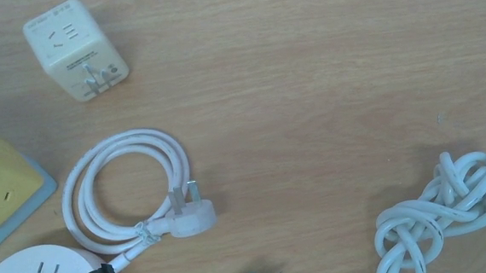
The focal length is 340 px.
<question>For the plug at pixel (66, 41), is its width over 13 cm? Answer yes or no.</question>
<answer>no</answer>
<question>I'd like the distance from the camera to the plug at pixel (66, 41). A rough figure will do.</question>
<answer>~27 cm</answer>
